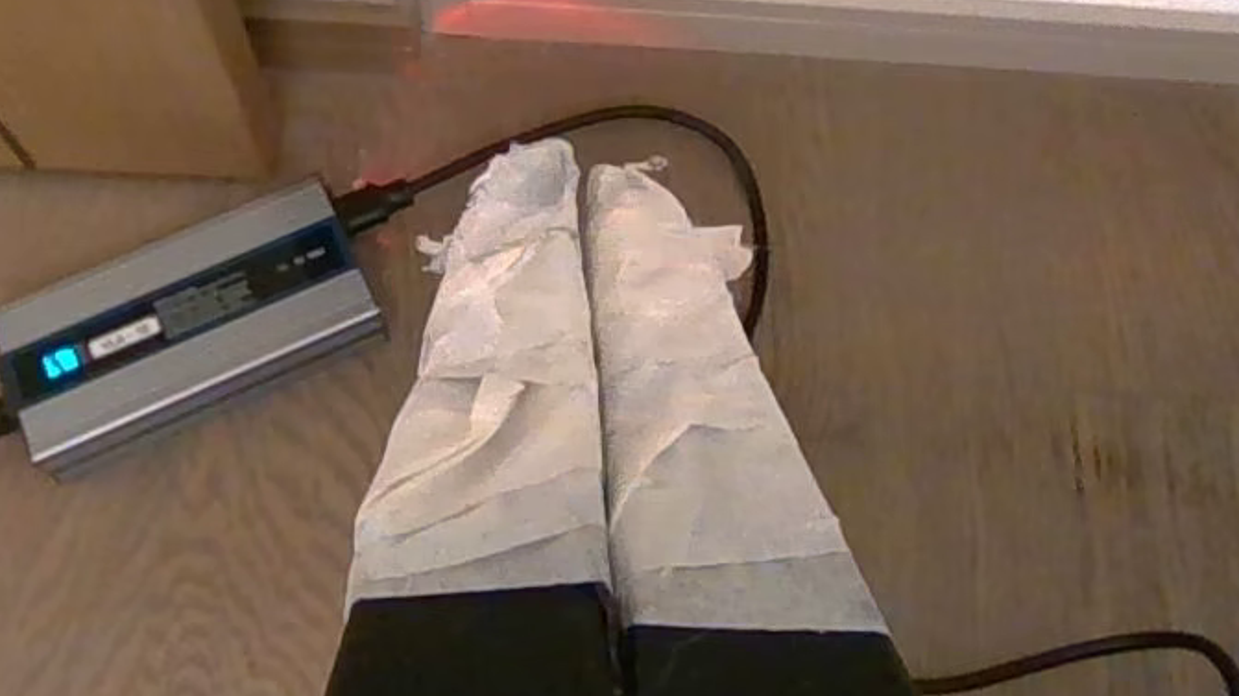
<question>Do you know how wide the grey charger box is (mm)?</question>
<answer>approximately 113 millimetres</answer>
<question>Longest visible extent of the grey charger box (mm)?</question>
<answer>approximately 226 millimetres</answer>
